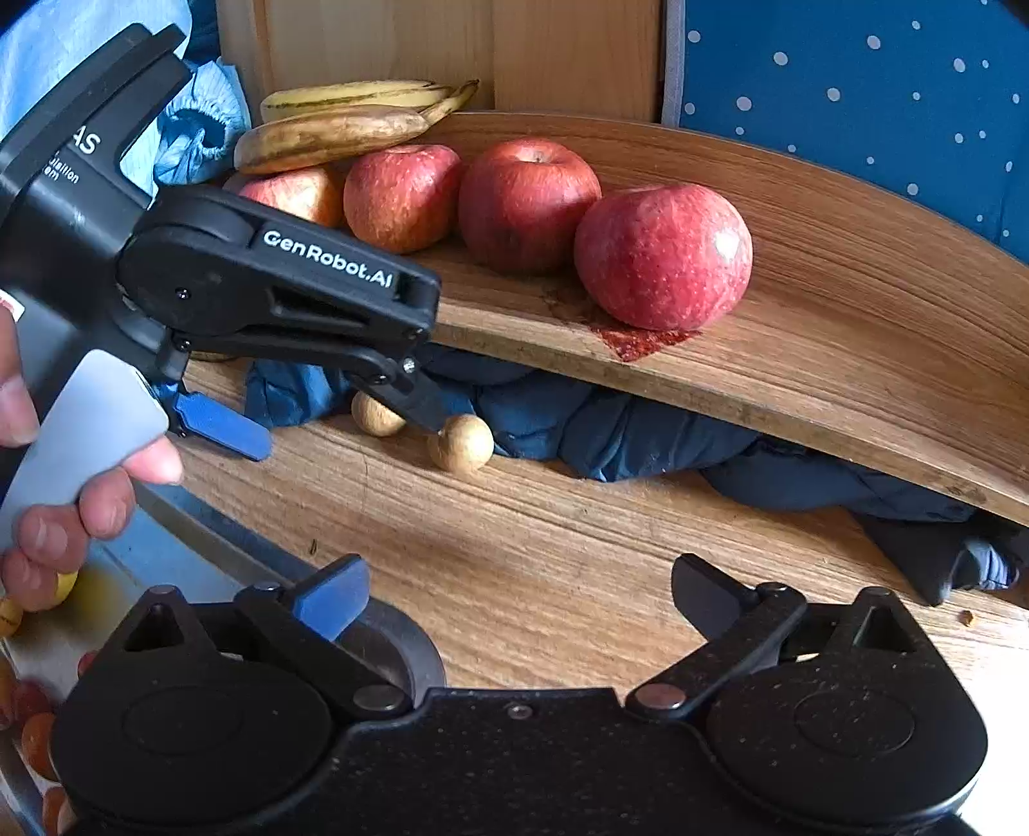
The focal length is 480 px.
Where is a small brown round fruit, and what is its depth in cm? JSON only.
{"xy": [462, 445], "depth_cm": 20.9}
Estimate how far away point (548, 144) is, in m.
0.196
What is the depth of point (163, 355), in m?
0.110
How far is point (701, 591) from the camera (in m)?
0.107
